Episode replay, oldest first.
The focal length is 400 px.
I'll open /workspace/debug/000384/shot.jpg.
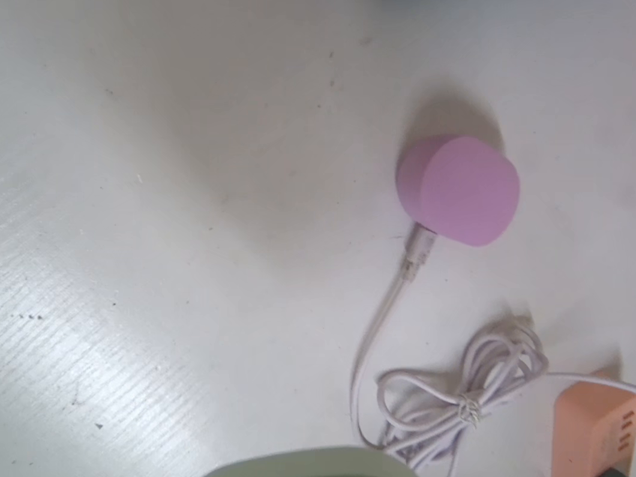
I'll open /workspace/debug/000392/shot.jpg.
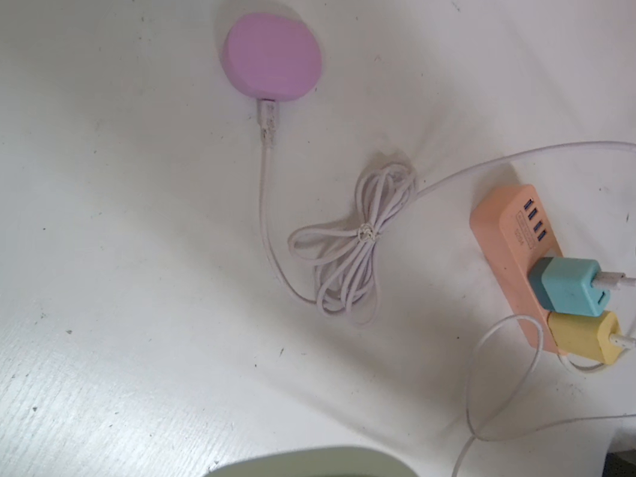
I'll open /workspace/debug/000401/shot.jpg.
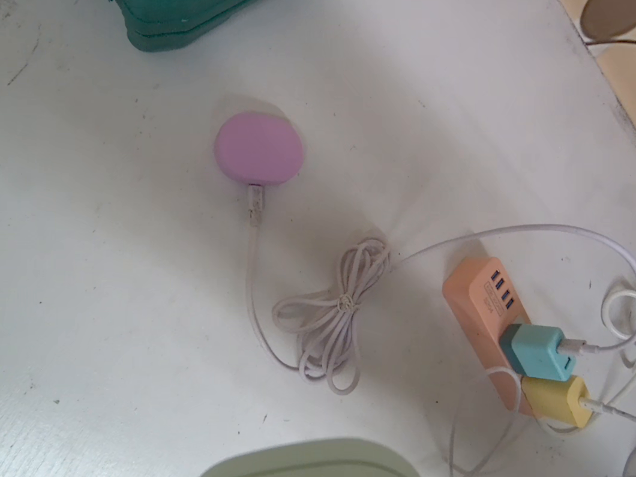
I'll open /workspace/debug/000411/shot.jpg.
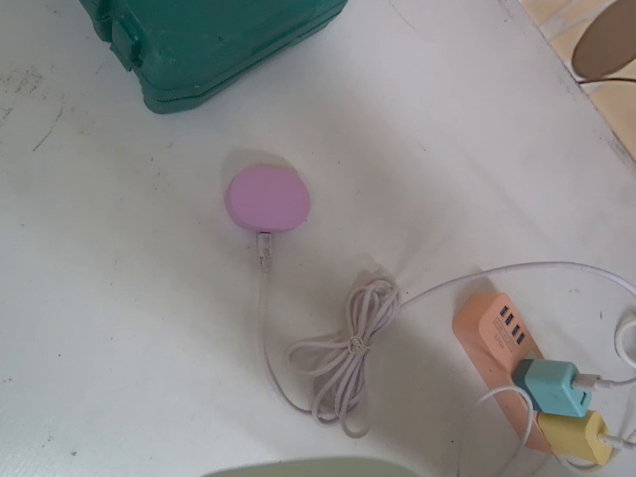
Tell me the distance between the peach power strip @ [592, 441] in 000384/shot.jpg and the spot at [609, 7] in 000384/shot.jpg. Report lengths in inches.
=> 10.1 in
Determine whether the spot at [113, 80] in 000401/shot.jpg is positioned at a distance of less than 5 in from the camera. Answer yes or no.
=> No
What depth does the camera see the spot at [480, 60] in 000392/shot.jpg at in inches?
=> 13.9 in
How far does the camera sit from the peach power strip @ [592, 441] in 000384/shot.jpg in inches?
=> 11.1 in
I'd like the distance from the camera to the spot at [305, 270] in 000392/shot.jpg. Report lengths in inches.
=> 11.3 in
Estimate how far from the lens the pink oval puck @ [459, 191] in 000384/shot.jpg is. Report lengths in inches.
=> 7.2 in
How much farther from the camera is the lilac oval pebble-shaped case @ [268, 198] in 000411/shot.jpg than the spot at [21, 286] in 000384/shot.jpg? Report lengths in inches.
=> 5.4 in
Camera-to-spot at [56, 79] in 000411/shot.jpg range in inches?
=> 10.0 in
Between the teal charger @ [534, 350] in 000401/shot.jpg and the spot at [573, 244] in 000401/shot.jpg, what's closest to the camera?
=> The teal charger @ [534, 350] in 000401/shot.jpg
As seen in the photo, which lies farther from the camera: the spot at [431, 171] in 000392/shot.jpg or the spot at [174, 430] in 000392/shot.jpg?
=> The spot at [431, 171] in 000392/shot.jpg
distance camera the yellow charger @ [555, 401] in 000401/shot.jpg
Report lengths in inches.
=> 13.6 in
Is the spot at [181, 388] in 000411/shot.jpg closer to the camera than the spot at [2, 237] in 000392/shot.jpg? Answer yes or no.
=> No
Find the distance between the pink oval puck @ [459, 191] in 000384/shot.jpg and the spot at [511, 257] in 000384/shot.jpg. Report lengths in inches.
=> 3.3 in
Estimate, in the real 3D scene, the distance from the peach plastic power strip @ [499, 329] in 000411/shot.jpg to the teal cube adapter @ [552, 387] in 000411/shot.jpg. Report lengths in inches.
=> 2.3 in
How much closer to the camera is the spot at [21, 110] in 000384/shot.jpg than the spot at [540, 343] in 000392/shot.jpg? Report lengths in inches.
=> 9.6 in
